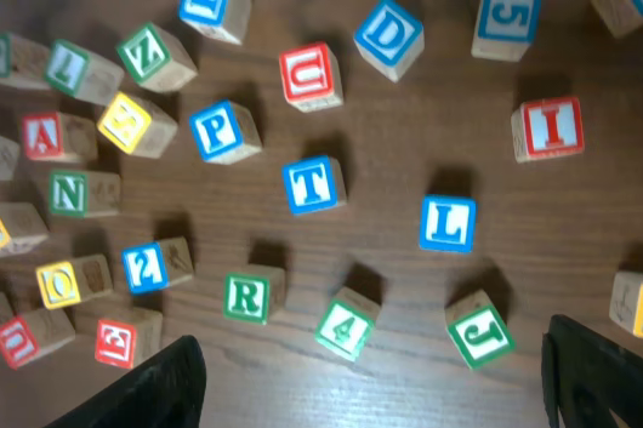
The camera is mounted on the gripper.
(1) Swinging the camera left or right: which one points it more away from the yellow block at x=125, y=121?
Solution: Right
(2) If the items were listed from top to bottom as they appear in the image, would the yellow block at x=125, y=121 come before the green-framed cube at x=254, y=285?
Solution: Yes
(3) Looking at a see-through print of this image from behind, is the green-edged cube at x=478, y=331 to the right or left of the yellow block at x=125, y=121?
Solution: Left
(4) After rotating the image a quarter turn to the right, would the green-edged cube at x=478, y=331 sit below or above the green-framed cube at x=254, y=285?
Solution: Below
(5) Sorting by position in the frame with the lowest in the image listed first, which of the green-edged cube at x=478, y=331 or the yellow block at x=125, y=121 comes first?
Solution: The green-edged cube
